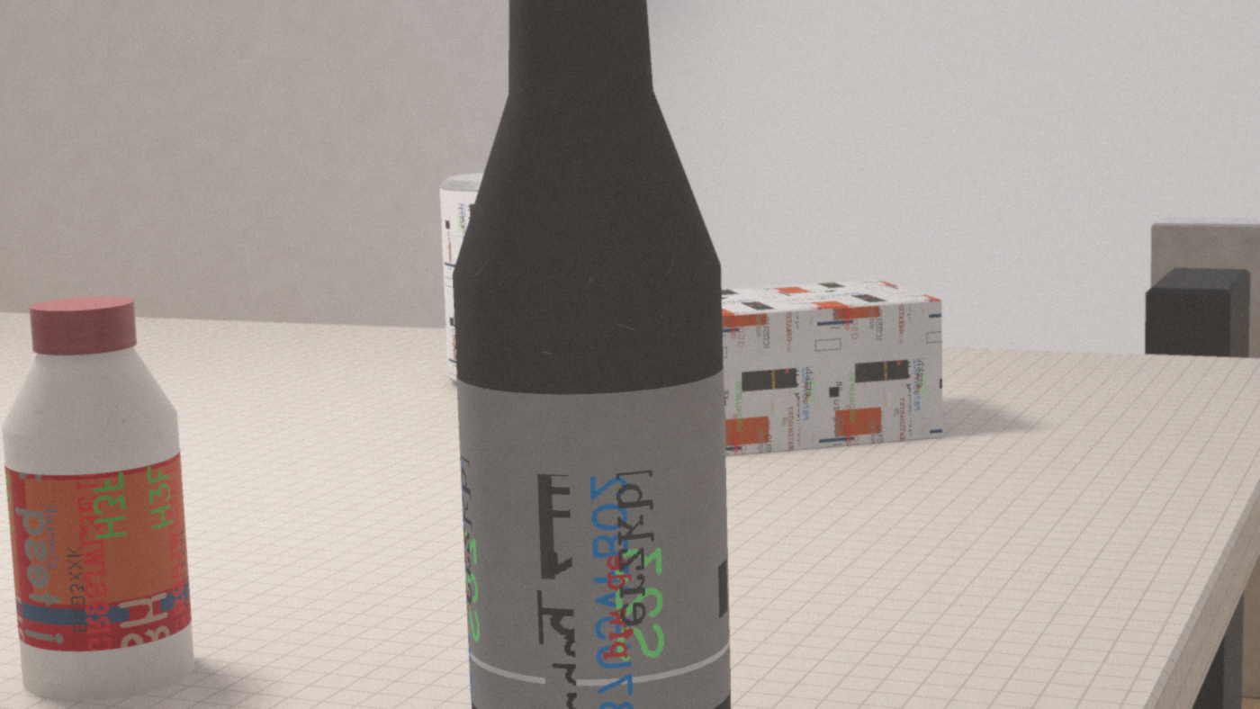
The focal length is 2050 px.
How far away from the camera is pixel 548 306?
1.415 ft

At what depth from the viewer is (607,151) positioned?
43.6cm

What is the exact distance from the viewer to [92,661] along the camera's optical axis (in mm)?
599

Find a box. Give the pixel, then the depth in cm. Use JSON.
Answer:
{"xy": [830, 366], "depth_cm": 90.7}

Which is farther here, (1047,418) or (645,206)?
(1047,418)

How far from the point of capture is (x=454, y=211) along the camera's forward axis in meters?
1.062

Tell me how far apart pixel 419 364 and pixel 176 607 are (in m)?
0.554

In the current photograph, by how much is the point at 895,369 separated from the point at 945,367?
7.74 inches

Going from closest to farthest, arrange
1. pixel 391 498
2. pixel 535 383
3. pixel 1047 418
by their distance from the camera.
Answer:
pixel 535 383, pixel 391 498, pixel 1047 418

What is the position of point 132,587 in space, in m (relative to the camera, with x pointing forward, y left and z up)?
(0.600, 0.145, -0.068)

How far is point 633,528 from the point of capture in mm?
440

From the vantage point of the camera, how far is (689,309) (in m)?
0.440

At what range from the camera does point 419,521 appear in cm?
80.3

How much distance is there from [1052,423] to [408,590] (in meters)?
0.369

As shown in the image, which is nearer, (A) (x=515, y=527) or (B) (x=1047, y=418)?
(A) (x=515, y=527)

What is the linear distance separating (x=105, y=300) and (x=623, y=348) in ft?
0.776

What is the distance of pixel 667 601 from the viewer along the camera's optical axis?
0.446 metres

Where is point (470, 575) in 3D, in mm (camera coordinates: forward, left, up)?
(460, 36, -49)
